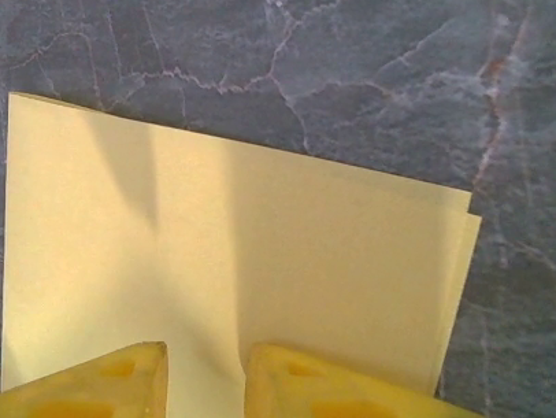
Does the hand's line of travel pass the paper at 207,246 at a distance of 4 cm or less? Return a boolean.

True

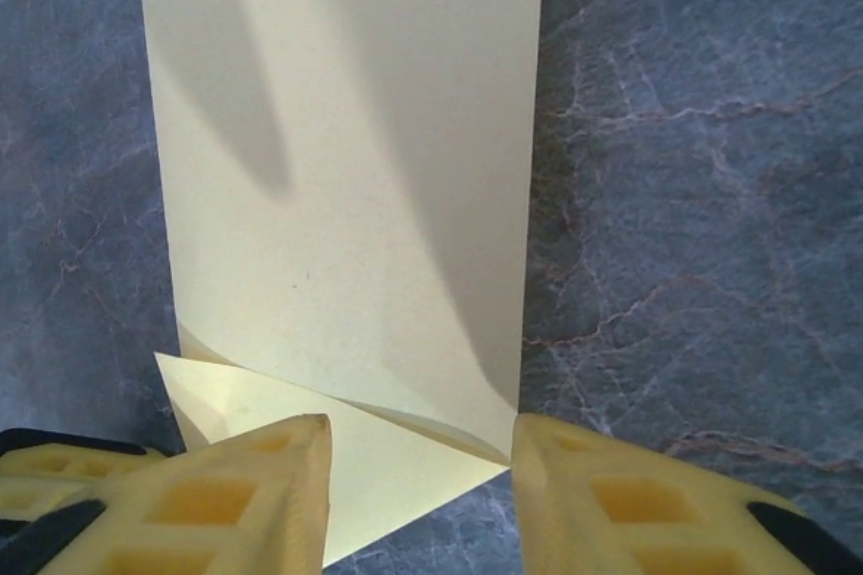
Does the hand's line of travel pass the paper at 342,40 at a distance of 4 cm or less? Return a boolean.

False

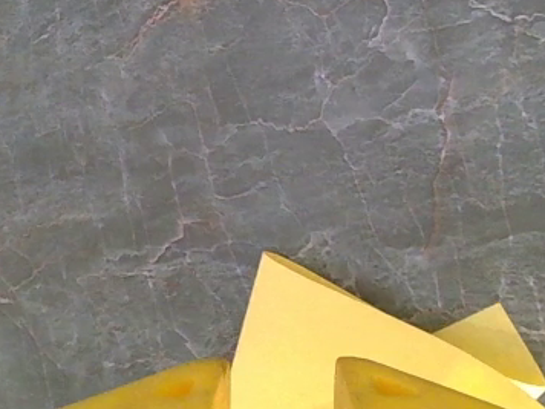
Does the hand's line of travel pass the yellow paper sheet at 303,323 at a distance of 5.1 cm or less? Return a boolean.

True

